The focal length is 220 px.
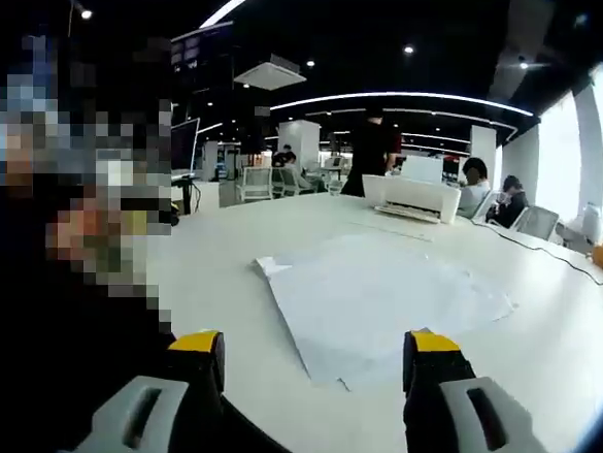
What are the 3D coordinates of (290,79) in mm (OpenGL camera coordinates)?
(-221, 2439, -3010)

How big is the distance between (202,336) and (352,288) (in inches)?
9.23

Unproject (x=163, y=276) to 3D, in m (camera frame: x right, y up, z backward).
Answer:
(-0.233, -0.080, -0.304)

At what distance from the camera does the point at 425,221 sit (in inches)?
28.71

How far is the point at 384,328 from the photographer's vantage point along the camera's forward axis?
0.205 meters

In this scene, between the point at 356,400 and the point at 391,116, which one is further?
the point at 391,116

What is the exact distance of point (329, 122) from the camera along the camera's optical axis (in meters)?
5.578

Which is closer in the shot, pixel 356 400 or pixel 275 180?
pixel 356 400

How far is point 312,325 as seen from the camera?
21.3 cm

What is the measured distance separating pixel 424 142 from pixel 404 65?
9.951ft

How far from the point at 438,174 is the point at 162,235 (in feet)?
3.847

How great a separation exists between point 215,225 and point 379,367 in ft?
1.826

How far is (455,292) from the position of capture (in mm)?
263

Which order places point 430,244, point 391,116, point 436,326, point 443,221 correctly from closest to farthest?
point 436,326 < point 430,244 < point 443,221 < point 391,116

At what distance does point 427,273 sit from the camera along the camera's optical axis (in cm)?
32.7

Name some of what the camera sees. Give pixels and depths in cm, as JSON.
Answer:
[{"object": "white table", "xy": [220, 295], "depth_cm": 27.0}, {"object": "scattered papers", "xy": [379, 295], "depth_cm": 27.1}]

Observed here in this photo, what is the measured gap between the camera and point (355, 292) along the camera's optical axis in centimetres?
28.0

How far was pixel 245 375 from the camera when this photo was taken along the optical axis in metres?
0.151
